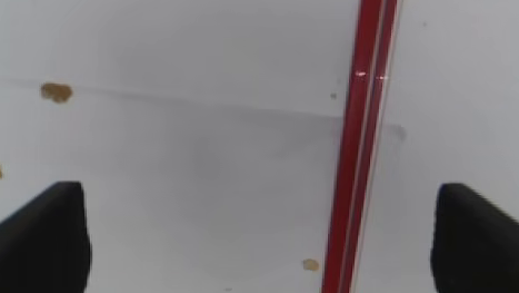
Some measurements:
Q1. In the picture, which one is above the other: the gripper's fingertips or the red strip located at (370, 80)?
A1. the red strip located at (370, 80)

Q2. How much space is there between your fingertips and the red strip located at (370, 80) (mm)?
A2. around 68mm

